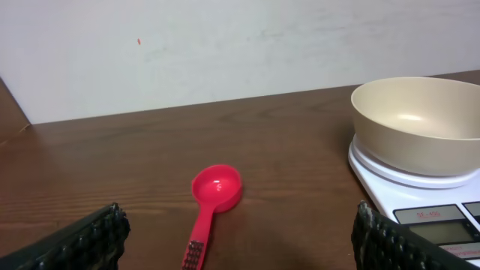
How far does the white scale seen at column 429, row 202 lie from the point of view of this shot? 25.6 centimeters
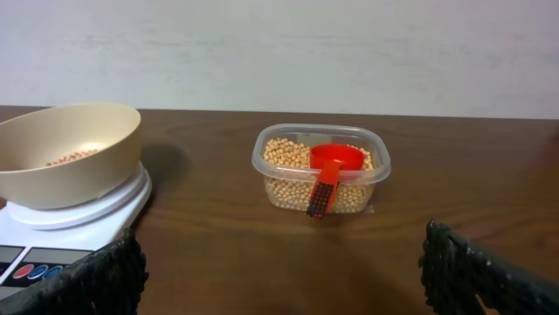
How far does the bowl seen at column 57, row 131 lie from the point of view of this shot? 36.5 centimeters
